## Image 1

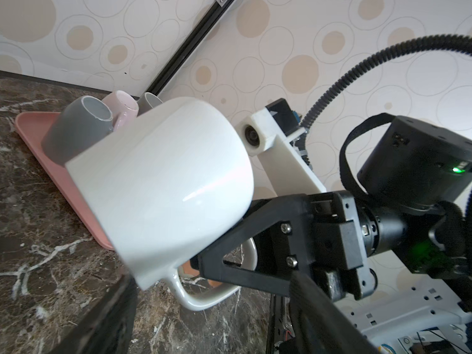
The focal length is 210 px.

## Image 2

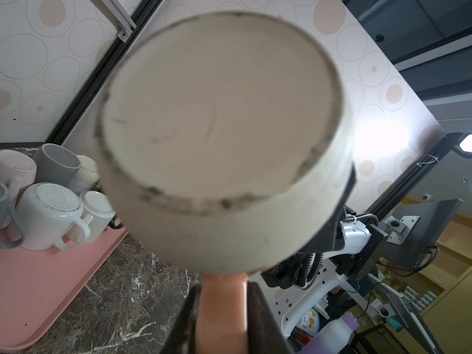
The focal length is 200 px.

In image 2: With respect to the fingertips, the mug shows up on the left side of the frame.
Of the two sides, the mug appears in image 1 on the left.
